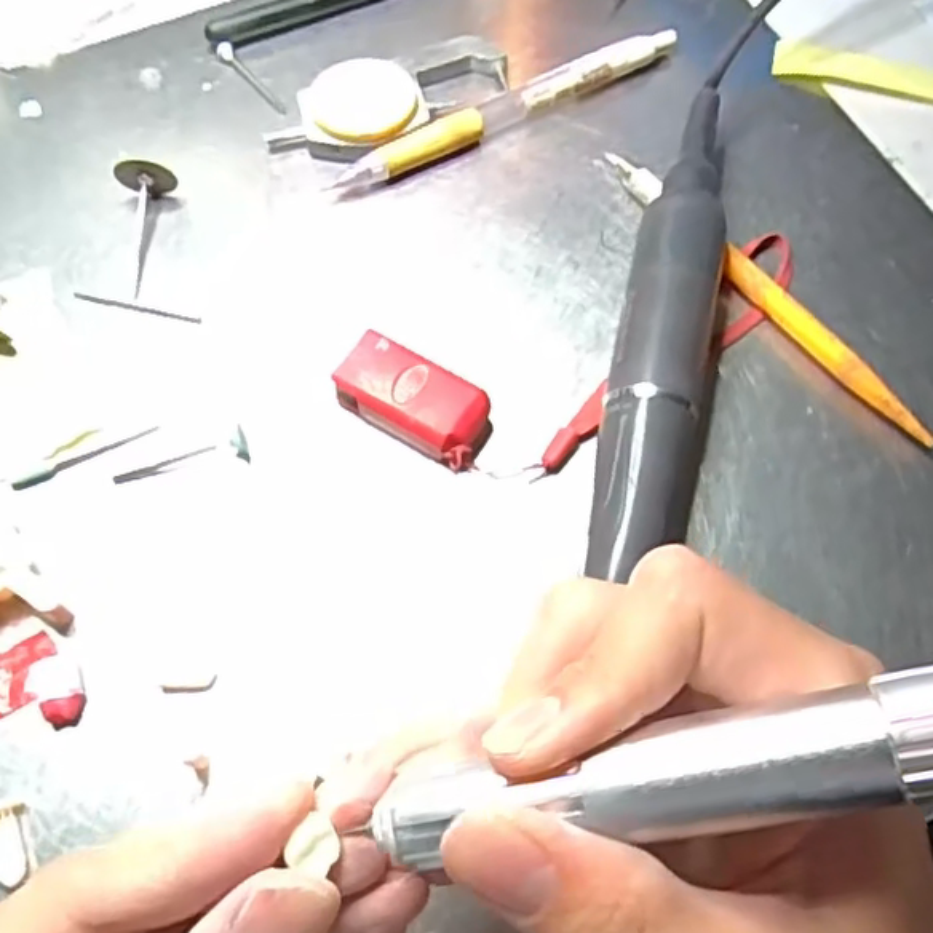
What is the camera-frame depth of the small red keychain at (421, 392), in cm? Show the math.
Edges: (343, 359), (487, 440)
True size across the line of sight ≈ 4.9 cm
Apparent size = √((487 − 343)² + (440 − 359)²) = 165 px
Focal length ≈ 900 px
Distance from the camera = focal length × true size ÷ apparent size = 900 × 4.9 ÷ 165 = 26.7 cm
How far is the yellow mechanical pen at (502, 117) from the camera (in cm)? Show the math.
Edges: (330, 189), (675, 32)
True size across the line of sight ≈ 13.6 cm
Apparent size = √((675 − 330)² + (189 − 32)²) = 379 px
Distance from the camera = focal length × true size ÷ apparent size = 900 × 13.6 ÷ 379 = 32.3 cm
